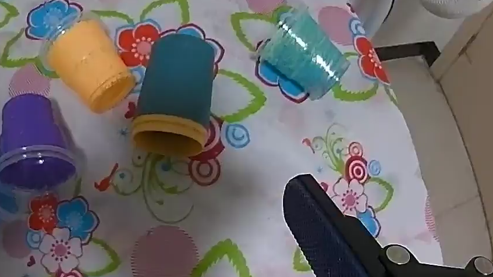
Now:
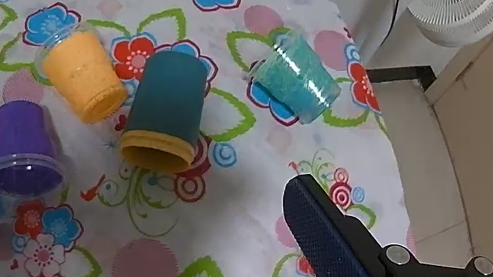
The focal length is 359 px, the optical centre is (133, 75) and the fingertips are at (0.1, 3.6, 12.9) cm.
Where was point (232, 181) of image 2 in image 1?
[247, 162]
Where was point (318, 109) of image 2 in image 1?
[328, 83]
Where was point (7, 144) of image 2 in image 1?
[16, 138]
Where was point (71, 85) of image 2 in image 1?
[78, 75]
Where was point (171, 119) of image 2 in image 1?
[182, 102]
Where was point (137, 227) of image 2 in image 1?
[154, 214]
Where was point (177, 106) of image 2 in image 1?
[186, 89]
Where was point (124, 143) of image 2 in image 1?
[136, 129]
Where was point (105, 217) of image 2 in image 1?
[121, 206]
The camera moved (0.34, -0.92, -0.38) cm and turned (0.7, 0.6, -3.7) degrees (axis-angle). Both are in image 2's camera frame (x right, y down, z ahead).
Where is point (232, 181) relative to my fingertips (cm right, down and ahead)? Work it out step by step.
Match in image 1: (247, 162)
Lens distortion: small
Without the rotation = (247, 162) rotated by (-0.7, -0.6, 3.7) degrees = (237, 173)
Disparity in y = 173 - 181 = -8 px, too small to triangulate
Depth ≈ 32.4 cm
Right of the camera ≈ 9.4 cm
Down from the camera ≈ 10.2 cm
Offset = (right, down, depth) - fingertips = (9.4, 10.2, 32.4) - (0.1, 3.6, 12.9) = (9.3, 6.6, 19.5) cm
Is that point where the fingertips would close? no
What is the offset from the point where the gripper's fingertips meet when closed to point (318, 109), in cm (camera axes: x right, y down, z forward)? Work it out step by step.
Match in image 1: (328, 83)
Lens distortion: too large to triangulate
Depth ≈ 31.5 cm
Right of the camera ≈ 17.9 cm
Down from the camera ≈ 3.3 cm
Offset = (right, down, depth) - fingertips = (17.9, 3.3, 31.5) - (0.1, 3.6, 12.9) = (17.8, -0.3, 18.6) cm
Is that point where the fingertips would close? no
